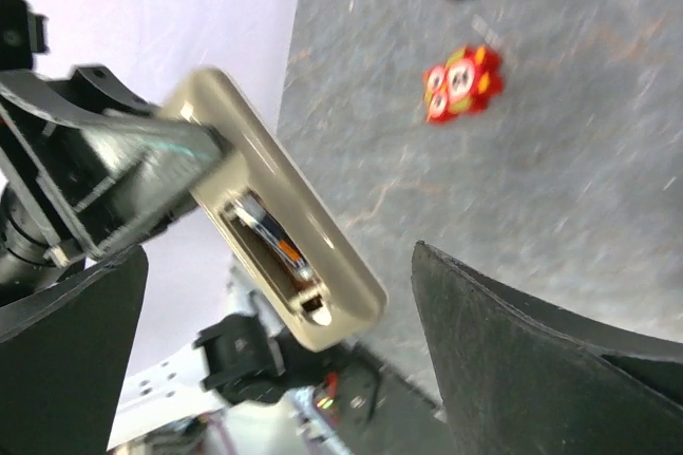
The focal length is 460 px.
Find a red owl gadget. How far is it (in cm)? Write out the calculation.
Position in the image: (462, 82)
Edge pixels: (424, 94), (497, 71)
Size in the image = sqrt((497 - 424)^2 + (94 - 71)^2) = 77 px
True size ≈ 6.4 cm
Depth = focal length * true size / size in the image = 460 * 6.4 / 77 = 38.2 cm
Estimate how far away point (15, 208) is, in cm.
24.3
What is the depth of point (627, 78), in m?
0.288
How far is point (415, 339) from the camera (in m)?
0.429
